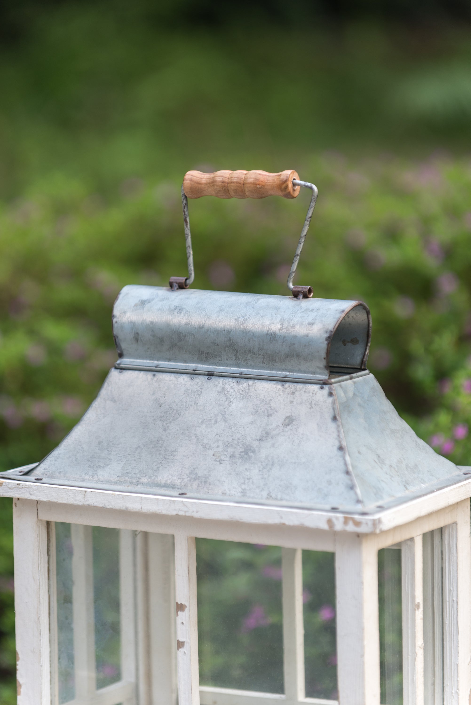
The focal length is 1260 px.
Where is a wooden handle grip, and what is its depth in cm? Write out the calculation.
Pixel: (241, 185)
Endpoints: (183, 185), (299, 186)
Apparent span = sqrt((299 - 183)^2 + (186 - 185)^2) = 116 px
Actual span ≈ 9.3 cm
Distance = focal length * actual span / apparent span = 1260 * 9.3 / 116 = 101.0 cm
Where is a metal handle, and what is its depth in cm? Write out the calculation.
Pixel: (304, 232)
Endpoints: (187, 244), (308, 228)
Apparent span = sqrt((308 - 187)^2 + (244 - 228)^2) = 122 px
Actual span ≈ 9.6 cm
Distance = focal length * actual span / apparent span = 1260 * 9.6 / 122 = 99.1 cm
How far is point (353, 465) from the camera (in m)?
0.90
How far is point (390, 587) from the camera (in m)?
0.96
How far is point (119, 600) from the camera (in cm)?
108.1
